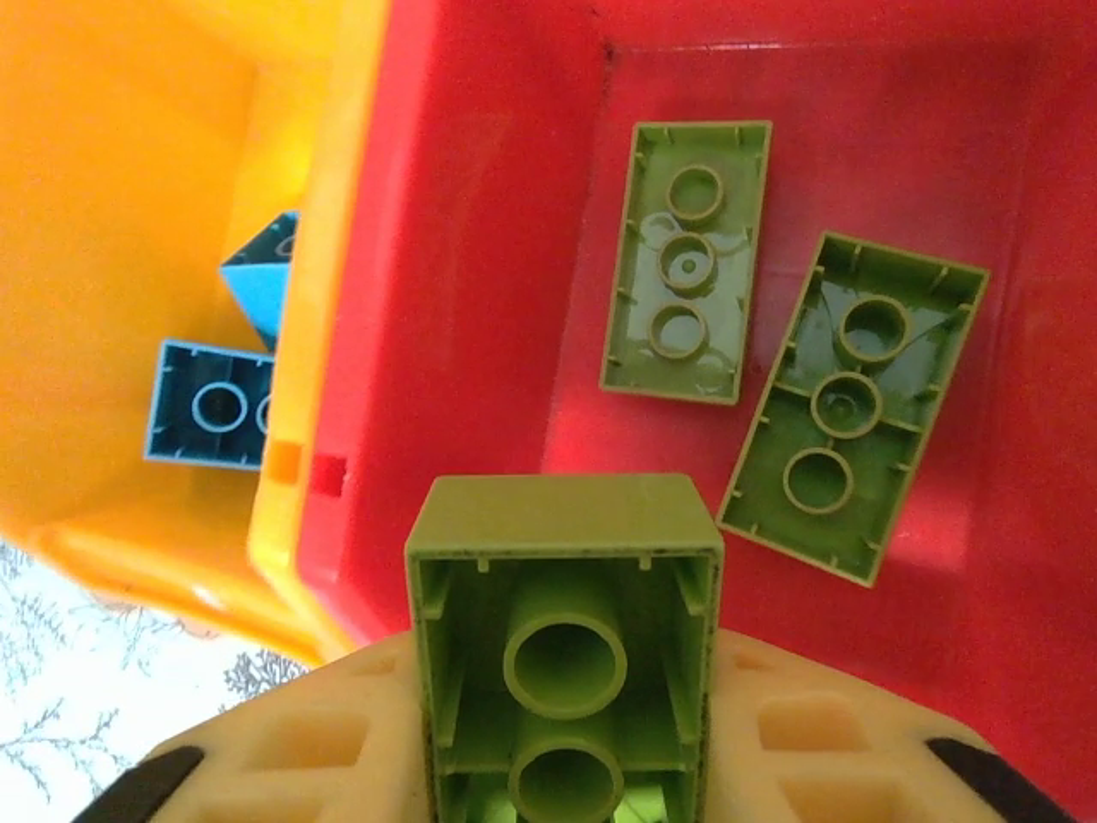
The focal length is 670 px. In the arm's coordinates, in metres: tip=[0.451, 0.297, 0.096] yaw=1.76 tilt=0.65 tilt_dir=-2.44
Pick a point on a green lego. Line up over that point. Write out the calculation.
Green lego: pixel (566, 684)
Spot straight below the gripper: (562, 666)
Error right in the image ≈ 0.008 m
Error up in the image ≈ 0.003 m
Image right, in the arm's axes = (cos(yaw), sin(yaw)) = (cos(1.76), sin(1.76)) = (-0.188, 0.982)
Image up, in the arm's axes = (-sin(yaw), cos(yaw)) = (-0.982, -0.188)
Move = error right × image right + error up × image up = 0.008 × (-0.188, 0.982) + 0.003 × (-0.982, -0.188) = (-0.004, 0.007) m
New position = tip + move = (0.451, 0.297) + (-0.004, 0.007) = (0.447, 0.304) m
Length of the move = √((-0.004)² + 0.007²) = 0.008 m
Lined up already (within 0.02 m)? 0.008 < 0.02, so yes
